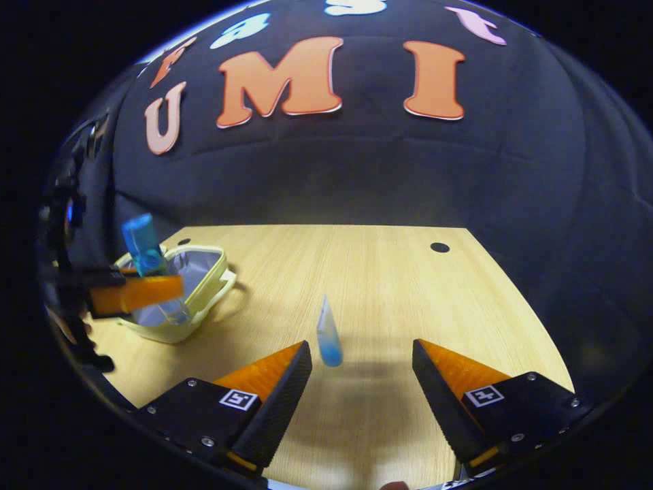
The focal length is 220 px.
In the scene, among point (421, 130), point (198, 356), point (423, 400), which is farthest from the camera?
point (421, 130)

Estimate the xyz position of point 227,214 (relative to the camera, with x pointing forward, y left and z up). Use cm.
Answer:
(71.5, 35.3, 12.4)

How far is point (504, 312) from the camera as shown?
0.29m

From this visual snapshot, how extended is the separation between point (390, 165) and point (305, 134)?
0.25m

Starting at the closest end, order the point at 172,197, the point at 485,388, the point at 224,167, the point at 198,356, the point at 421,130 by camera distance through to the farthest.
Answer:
the point at 485,388
the point at 198,356
the point at 421,130
the point at 224,167
the point at 172,197

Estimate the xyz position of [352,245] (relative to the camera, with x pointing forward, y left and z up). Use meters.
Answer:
(0.566, -0.066, -0.001)

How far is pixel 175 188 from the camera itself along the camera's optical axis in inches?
26.00

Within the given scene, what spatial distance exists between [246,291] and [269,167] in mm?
395

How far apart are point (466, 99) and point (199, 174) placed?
2.763 ft

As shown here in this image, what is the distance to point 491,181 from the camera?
483 mm

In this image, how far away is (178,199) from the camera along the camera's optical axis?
0.69 meters

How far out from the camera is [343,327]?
0.33 metres

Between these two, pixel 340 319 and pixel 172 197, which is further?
pixel 172 197

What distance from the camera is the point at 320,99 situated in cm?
44.1

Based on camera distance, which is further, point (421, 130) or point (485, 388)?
point (421, 130)

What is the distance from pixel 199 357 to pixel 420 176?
2.260 feet

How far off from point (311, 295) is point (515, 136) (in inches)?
28.72

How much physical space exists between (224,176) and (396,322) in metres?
0.66

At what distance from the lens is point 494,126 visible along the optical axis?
1.245ft

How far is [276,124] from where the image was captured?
1.646ft

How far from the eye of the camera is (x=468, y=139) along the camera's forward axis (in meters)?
0.43

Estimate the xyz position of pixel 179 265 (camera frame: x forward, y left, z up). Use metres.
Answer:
(0.505, 0.412, -0.060)

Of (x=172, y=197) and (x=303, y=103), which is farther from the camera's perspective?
(x=172, y=197)
